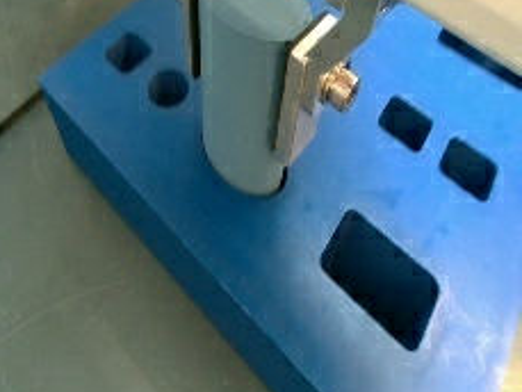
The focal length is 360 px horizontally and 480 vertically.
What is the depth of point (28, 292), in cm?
19.5
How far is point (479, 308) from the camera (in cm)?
14.2
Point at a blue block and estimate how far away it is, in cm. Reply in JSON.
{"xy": [427, 224], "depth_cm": 15.9}
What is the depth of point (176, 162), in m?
0.173
